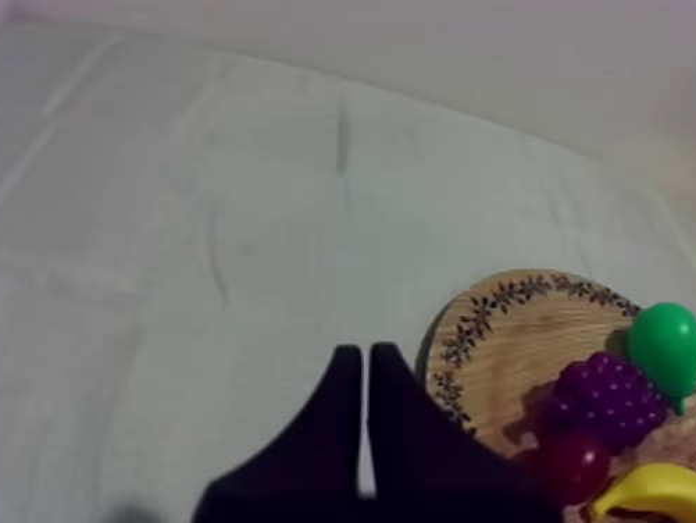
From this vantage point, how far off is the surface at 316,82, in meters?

The camera is 0.617 m from the surface at 316,82.

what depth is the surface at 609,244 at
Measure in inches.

It's 21.5 in away.

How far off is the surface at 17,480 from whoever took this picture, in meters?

I'd estimate 0.238 m.

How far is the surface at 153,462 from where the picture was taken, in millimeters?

The camera is 270 mm from the surface at 153,462.

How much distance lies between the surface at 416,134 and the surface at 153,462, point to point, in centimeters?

~44.5 cm

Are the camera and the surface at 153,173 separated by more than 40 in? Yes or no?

no

